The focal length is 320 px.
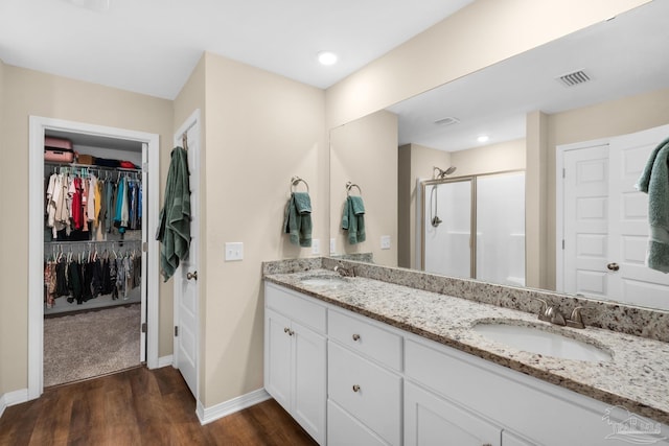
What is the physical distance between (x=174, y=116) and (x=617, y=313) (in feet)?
10.4

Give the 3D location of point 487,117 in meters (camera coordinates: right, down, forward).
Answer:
(0.78, -0.54, 1.64)

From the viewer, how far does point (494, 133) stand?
1.59m

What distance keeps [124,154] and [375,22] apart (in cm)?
459

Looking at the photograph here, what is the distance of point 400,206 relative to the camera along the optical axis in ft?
6.75

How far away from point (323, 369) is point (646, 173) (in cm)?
156

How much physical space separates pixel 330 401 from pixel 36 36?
2.62 metres

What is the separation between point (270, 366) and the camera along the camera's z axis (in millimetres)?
2180

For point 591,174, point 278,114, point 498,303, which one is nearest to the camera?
point 591,174

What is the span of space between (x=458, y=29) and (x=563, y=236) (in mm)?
1144

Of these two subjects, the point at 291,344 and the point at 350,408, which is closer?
the point at 350,408

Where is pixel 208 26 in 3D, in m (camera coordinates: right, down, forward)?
(-0.70, -1.10, 1.79)

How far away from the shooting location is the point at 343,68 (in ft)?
7.39

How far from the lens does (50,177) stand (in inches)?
147

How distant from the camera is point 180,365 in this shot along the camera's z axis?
2.65m

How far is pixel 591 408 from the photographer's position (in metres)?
0.77

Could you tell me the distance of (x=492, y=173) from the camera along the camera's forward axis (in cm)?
160

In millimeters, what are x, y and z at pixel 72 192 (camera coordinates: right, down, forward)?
(-3170, -367, 3881)

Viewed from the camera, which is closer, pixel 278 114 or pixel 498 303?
pixel 498 303

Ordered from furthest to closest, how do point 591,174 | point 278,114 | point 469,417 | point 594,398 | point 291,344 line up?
point 278,114
point 291,344
point 591,174
point 469,417
point 594,398

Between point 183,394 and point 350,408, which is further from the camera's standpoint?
point 183,394

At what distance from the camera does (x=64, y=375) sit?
102 inches

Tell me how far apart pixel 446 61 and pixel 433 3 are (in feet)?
0.91
